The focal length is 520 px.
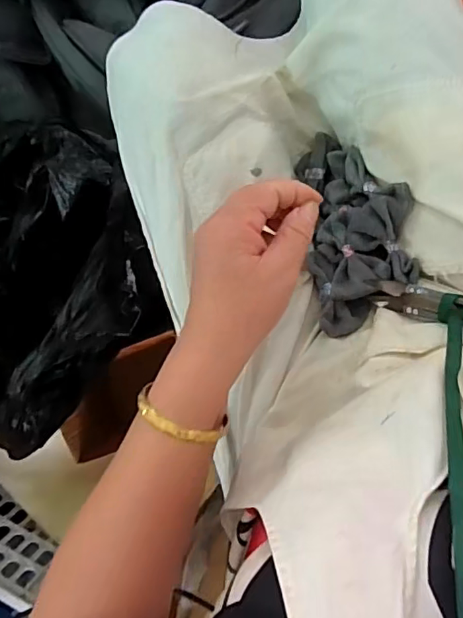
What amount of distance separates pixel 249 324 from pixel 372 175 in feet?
0.584

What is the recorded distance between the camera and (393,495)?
9.48 inches

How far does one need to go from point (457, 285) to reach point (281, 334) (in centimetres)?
14.3

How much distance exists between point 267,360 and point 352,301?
0.084 meters

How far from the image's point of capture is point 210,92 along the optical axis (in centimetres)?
40.5

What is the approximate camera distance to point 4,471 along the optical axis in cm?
89.4

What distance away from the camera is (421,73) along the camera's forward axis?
13.81 inches

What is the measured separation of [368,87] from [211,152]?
134 mm

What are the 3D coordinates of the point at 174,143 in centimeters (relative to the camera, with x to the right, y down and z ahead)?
(-4.3, -13.2, 40.0)

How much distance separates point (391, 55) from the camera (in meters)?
0.356

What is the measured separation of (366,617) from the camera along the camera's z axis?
0.195 meters

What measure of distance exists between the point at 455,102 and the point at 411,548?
0.290 meters

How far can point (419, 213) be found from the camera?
0.386 metres

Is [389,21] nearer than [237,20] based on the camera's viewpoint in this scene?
Yes

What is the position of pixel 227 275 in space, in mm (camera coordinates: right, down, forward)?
(-1, -22, 311)

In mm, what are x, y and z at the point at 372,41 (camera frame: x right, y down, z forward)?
(106, -202, 360)

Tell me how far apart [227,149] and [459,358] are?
0.237 meters

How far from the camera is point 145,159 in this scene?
16.82 inches

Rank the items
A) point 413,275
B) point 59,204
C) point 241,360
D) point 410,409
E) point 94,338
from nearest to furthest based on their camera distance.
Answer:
1. point 410,409
2. point 241,360
3. point 413,275
4. point 94,338
5. point 59,204

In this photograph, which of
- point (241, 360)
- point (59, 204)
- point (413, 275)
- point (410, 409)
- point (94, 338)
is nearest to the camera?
point (410, 409)

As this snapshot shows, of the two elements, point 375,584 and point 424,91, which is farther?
point 424,91

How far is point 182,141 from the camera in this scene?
40.1 centimetres
